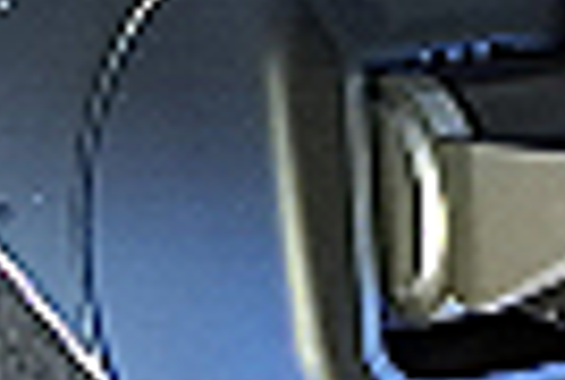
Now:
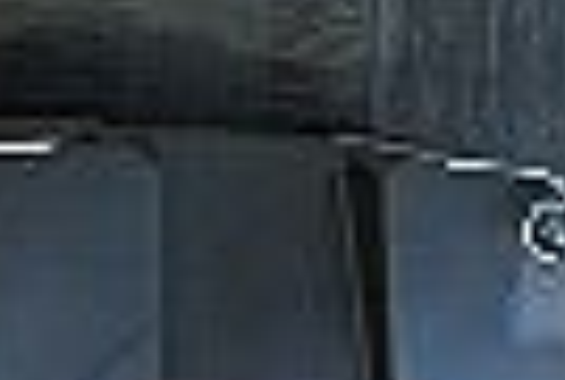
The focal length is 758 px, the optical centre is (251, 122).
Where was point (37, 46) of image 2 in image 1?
out of view
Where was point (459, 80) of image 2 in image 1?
out of view
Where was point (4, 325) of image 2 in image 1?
out of view
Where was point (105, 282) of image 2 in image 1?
out of view
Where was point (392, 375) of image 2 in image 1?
out of view
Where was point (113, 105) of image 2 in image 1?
out of view
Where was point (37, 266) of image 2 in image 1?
out of view
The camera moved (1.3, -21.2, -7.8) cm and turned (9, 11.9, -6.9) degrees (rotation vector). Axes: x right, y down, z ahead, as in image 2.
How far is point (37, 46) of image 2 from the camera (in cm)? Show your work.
Match in image 1: out of view, so can't triangulate
Depth by eye ≈ 75.0 cm
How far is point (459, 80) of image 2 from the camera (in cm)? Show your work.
Match in image 1: out of view, so can't triangulate
Depth by eye ≈ 100.6 cm
